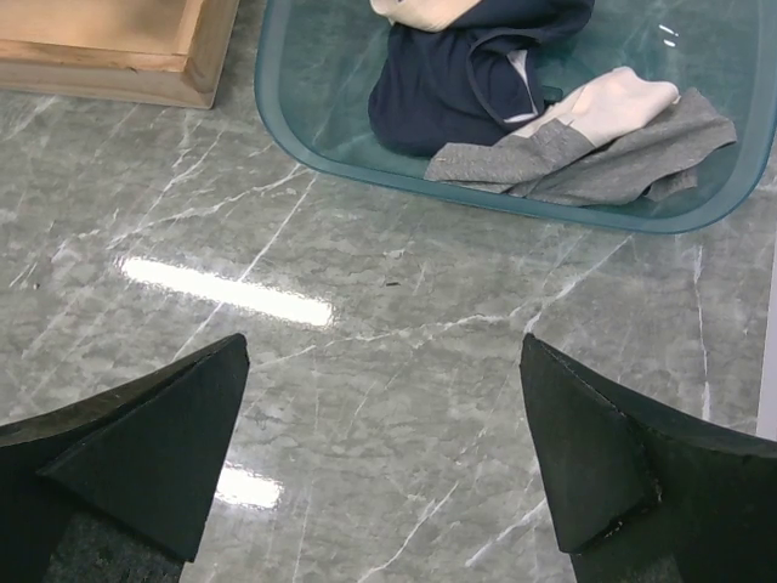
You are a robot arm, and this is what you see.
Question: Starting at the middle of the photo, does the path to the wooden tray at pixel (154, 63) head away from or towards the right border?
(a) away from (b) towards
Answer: a

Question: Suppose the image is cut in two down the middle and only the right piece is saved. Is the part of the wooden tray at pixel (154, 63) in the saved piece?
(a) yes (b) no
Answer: b

